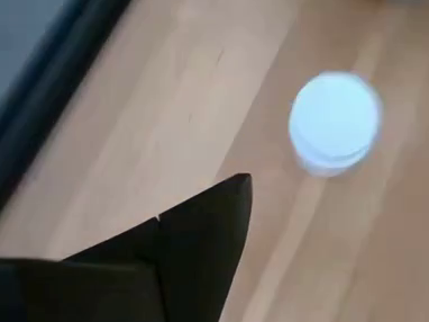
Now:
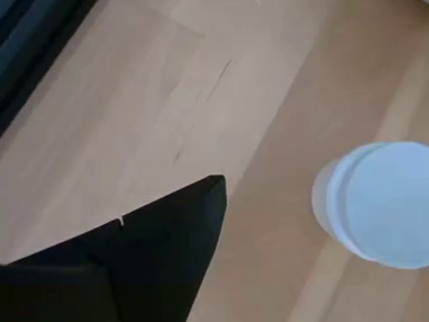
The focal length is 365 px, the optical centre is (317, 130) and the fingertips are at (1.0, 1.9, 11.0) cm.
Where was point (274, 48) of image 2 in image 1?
[257, 37]
